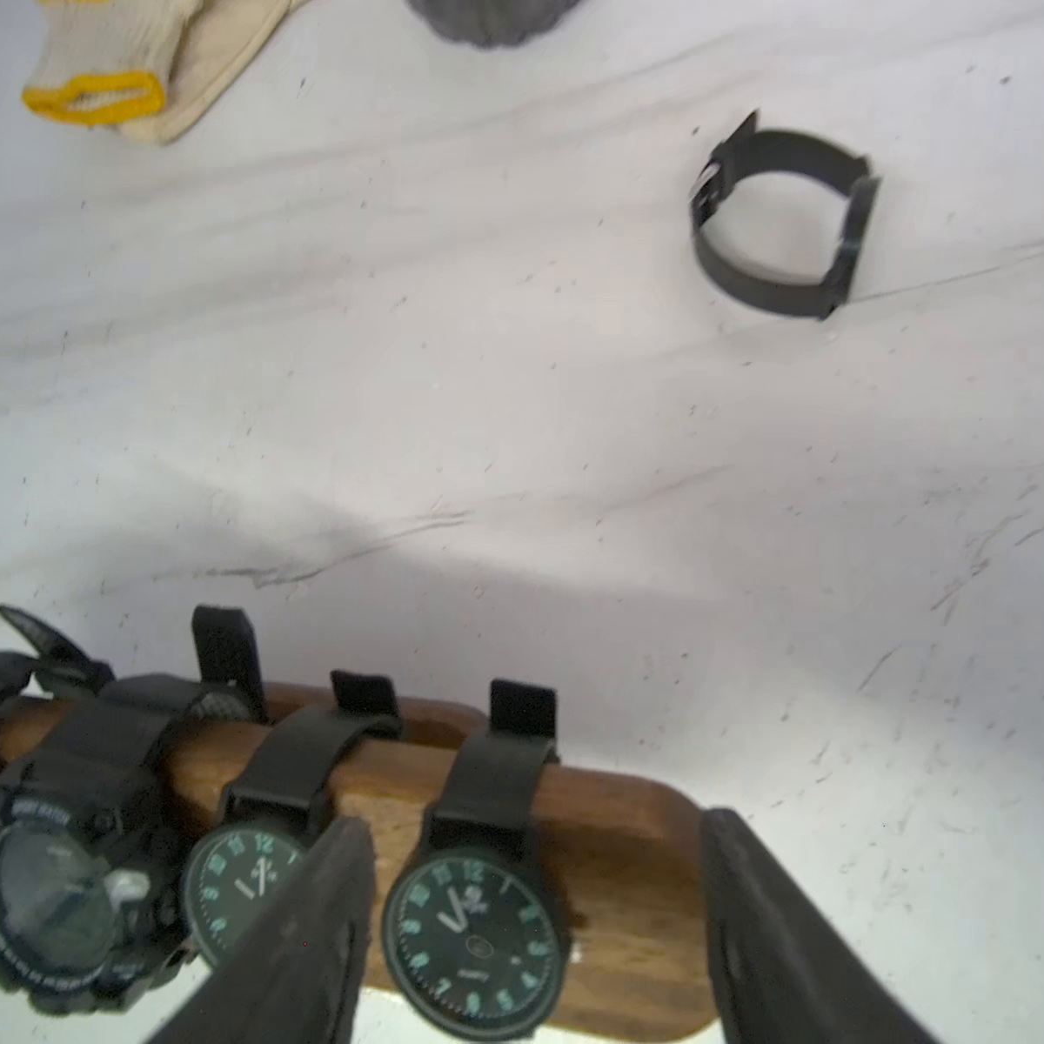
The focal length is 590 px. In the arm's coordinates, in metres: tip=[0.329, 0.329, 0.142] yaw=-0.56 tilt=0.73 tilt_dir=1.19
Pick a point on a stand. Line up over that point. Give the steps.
Stand: pixel (616, 815)
Spot straight below the gripper: (558, 798)
Offset right in the image ~ 0.012 m
Offset up in the image ~ -0.003 m
Image right, in the arm's axes = (cos(yaw), sin(yaw)) = (cos(-0.56), sin(-0.56)) = (0.847, -0.531)
Image up, in the arm's axes = (-sin(yaw), cos(yaw)) = (0.531, 0.847)
Move = offset right * image right + offset up * image up = 0.012 * (0.847, -0.531) + (-0.003) * (0.531, 0.847) = (0.009, -0.009) m
Target = tip + move = (0.329, 0.329) + (0.009, -0.009) = (0.338, 0.320) m
Distance to move = sqrt(0.009**2 + (-0.009)**2) = 0.013 m
Lined up before moving (within 0.02 m)? 0.013 < 0.02, so yes
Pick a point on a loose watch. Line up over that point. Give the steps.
Loose watch: pixel (781, 224)
Spot straight below the gripper: (558, 798)
Offset right in the image ~ 0.084 m
Offset up in the image ~ 0.190 m
Image right, in the arm's axes = (cos(yaw), sin(yaw)) = (cos(-0.56), sin(-0.56)) = (0.847, -0.531)
Image up, in the arm's axes = (-sin(yaw), cos(yaw)) = (0.531, 0.847)
Move = offset right * image right + offset up * image up = 0.084 * (0.847, -0.531) + 0.190 * (0.531, 0.847) = (0.172, 0.116) m
Target = tip + move = (0.329, 0.329) + (0.172, 0.116) = (0.501, 0.445) m
Distance to move = sqrt(0.172**2 + 0.116**2) = 0.207 m
Lined up before moving (within 0.02 m)? 0.207 >= 0.02, so no
